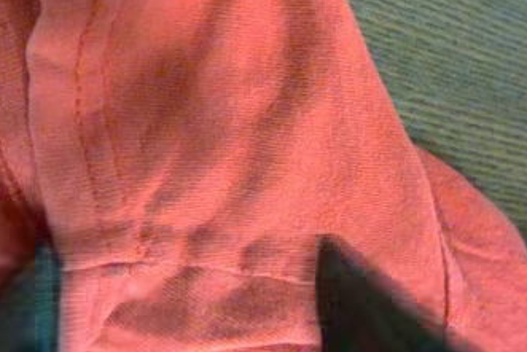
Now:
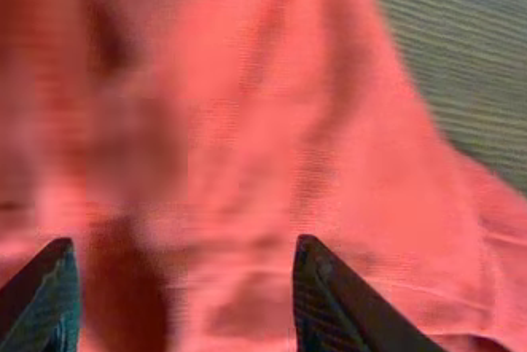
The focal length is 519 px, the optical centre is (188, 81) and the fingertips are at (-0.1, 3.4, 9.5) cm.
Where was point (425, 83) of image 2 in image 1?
[398, 76]
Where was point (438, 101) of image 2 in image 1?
[412, 96]
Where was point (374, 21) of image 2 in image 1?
out of view
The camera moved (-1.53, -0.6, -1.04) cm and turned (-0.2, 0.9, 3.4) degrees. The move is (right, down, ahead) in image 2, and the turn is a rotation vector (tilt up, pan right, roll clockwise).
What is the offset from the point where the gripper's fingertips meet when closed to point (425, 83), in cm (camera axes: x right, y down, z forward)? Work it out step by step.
Same point in image 1: (398, 76)
Lens distortion: small
With the camera's turn undone = (398, 76) rotated by (0.2, -0.9, -3.4) degrees = (388, 62)
Parallax in x = 388 − 425 = -37 px
Pixels from centre = 388 − 188 = 200 px
Depth = (focal length × move right − pixels from centre × move ahead) / parallax = (519 × (-1.53) − 200 × (-1.04)) / (-37) = (-794.07 − (-208)) / (-37) = -586.07 / (-37) = 15.8 cm
Right of the camera = (x − centre x) × depth / focal length = (425 − 188) × 15.8 / 519 = 7.2 cm
Down from the camera = (y − centre y) × depth / focal length = (83 − 81) × 15.8 / 519 = 0.1 cm
Offset = (right, down, depth) − fingertips = (7.2, 0.1, 15.8) − (-0.1, 3.4, 9.5) = (7.3, -3.3, 6.3) cm
Between the fingers? no
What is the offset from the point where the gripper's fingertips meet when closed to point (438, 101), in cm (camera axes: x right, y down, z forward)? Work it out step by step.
Same point in image 1: (412, 96)
Lens distortion: small
With the camera's turn undone = (412, 96) rotated by (0.2, -0.9, -3.4) degrees = (403, 81)
Parallax in x = 403 − 438 = -35 px
Pixels from centre = 403 − 188 = 215 px
Depth = (focal length × move right − pixels from centre × move ahead) / parallax = (519 × (-1.53) − 215 × (-1.04)) / (-35) = (-794.07 − (-223.6)) / (-35) = -570.47 / (-35) = 16.3 cm
Right of the camera = (x − centre x) × depth / focal length = (438 − 188) × 16.3 / 519 = 7.9 cm
Down from the camera = (y − centre y) × depth / focal length = (101 − 81) × 16.3 / 519 = 0.6 cm
Offset = (right, down, depth) − fingertips = (7.9, 0.6, 16.3) − (-0.1, 3.4, 9.5) = (8.0, -2.8, 6.8) cm
Between the fingers? no
